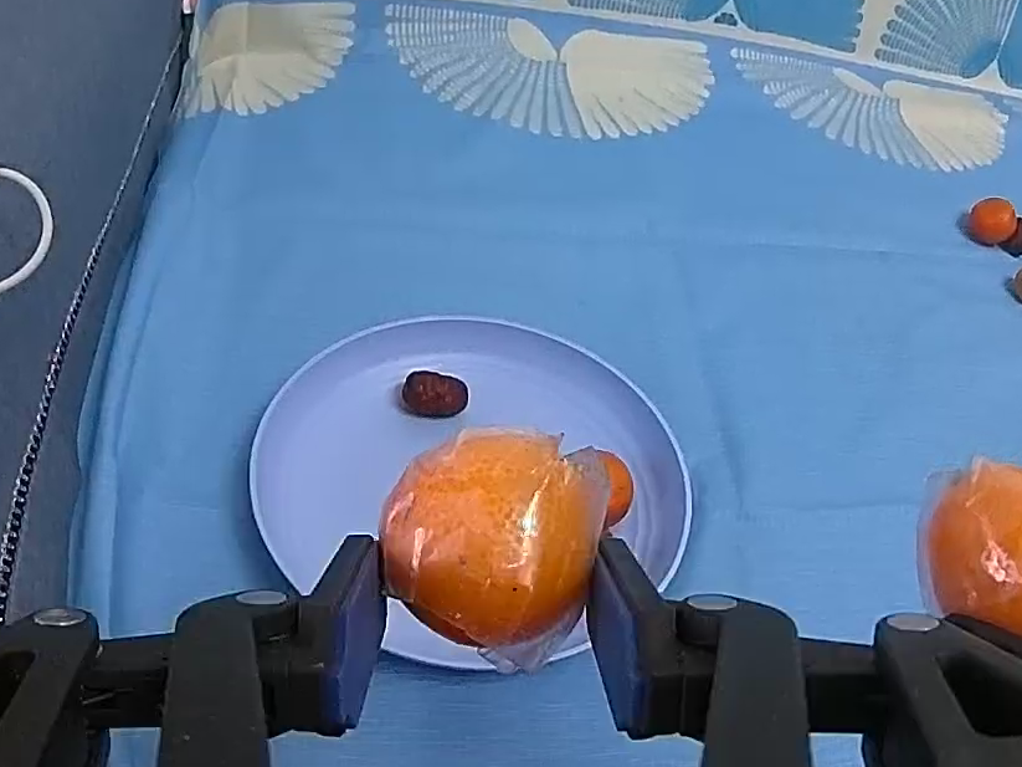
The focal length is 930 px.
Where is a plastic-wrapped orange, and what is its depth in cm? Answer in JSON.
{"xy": [488, 550], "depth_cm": 13.2}
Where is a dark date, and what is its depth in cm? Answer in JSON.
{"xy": [434, 393], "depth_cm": 45.2}
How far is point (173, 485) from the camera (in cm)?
40.5
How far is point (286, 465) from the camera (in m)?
0.417
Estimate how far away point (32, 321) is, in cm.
37.9
